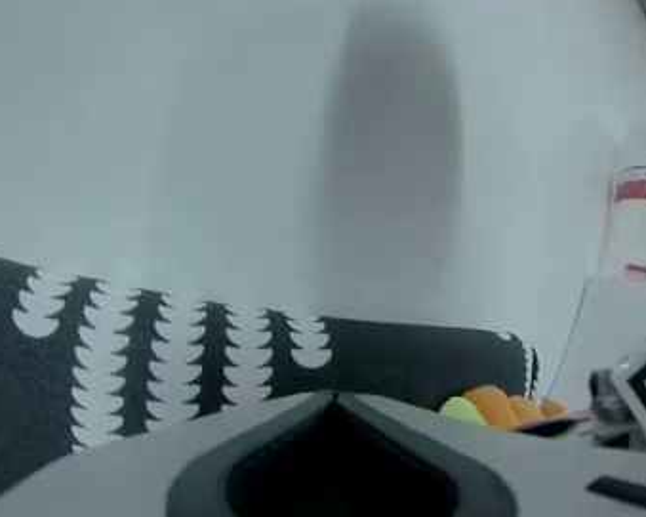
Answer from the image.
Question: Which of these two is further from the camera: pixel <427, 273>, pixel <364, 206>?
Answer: Pixel <427, 273>.

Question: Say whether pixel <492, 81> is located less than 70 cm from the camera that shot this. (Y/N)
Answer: Y.

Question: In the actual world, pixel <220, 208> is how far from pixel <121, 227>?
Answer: 10.3 cm.

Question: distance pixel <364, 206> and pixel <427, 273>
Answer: 14.3 cm.

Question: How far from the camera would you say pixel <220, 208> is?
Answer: 29.0 cm.

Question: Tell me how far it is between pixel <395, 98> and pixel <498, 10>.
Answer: 33.8 cm.

